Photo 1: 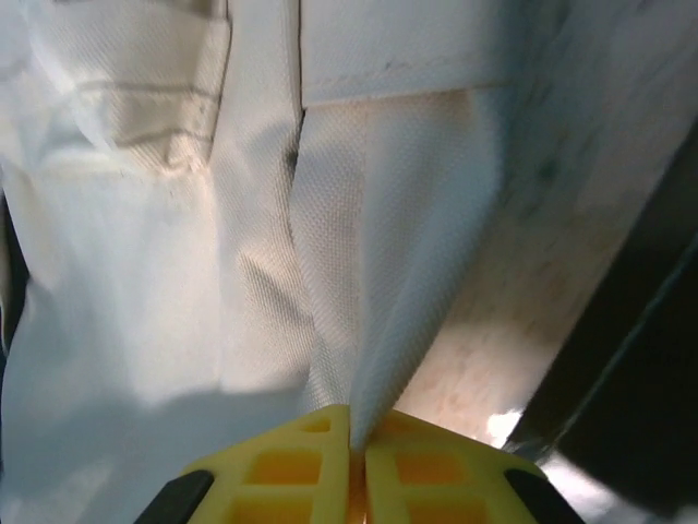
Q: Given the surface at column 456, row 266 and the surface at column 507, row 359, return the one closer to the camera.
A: Should be the surface at column 456, row 266.
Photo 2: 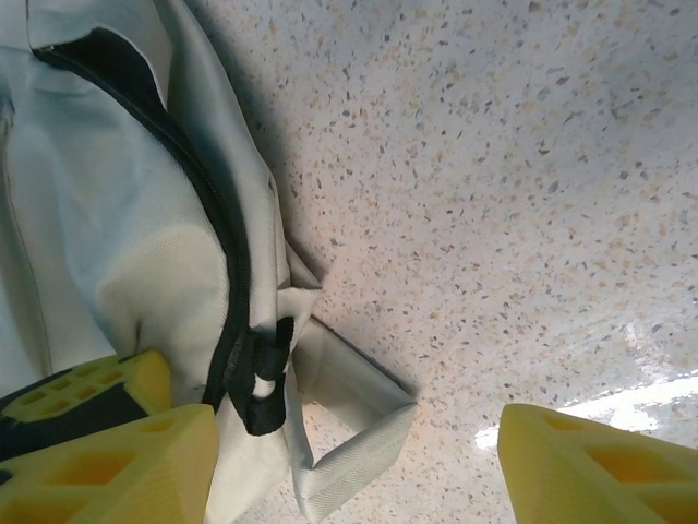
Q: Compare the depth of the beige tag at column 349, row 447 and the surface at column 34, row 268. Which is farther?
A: The surface at column 34, row 268 sits farther back.
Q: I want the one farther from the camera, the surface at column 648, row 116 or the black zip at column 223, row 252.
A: The black zip at column 223, row 252 is farther.
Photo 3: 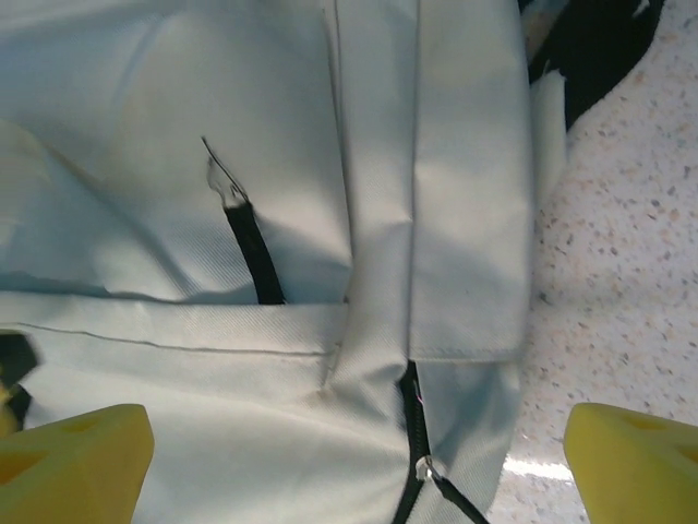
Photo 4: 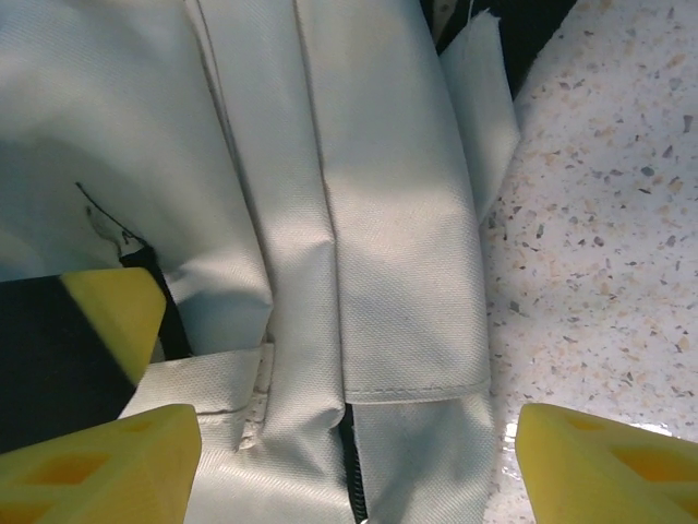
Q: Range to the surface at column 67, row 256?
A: 16.0 cm.
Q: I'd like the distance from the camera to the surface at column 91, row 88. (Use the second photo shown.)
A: Looks like 18.0 cm.
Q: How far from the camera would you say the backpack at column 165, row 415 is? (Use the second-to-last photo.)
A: The depth is 22.0 cm.
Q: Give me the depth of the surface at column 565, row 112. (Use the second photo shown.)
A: The camera is 13.8 cm from the surface at column 565, row 112.
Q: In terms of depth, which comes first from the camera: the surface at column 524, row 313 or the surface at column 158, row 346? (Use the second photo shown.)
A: The surface at column 524, row 313, I think.
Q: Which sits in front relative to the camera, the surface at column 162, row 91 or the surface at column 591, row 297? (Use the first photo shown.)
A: The surface at column 591, row 297 is closer.
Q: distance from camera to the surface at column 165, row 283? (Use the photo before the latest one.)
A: Estimated at 18.9 cm.
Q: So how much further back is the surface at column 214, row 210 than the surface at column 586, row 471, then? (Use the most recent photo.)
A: Around 7.7 cm deeper.
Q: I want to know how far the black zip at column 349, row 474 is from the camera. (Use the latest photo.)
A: It's 13.9 cm away.
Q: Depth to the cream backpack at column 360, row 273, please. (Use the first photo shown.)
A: Roughly 9.8 cm from the viewpoint.
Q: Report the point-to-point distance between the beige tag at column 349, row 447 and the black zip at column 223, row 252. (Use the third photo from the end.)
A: The distance is about 10.1 cm.
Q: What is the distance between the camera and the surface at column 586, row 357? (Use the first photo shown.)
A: 8.9 cm, roughly.
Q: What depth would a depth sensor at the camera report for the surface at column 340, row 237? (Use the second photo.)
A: Its depth is about 20.3 cm.
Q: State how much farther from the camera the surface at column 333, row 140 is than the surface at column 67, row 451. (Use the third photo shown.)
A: Approximately 10.1 cm.
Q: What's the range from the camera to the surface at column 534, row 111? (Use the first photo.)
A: Around 8.3 cm.
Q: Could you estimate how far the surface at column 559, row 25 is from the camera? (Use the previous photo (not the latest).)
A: Estimated at 16.6 cm.
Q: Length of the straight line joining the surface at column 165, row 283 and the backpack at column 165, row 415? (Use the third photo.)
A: That's roughly 7.8 cm.
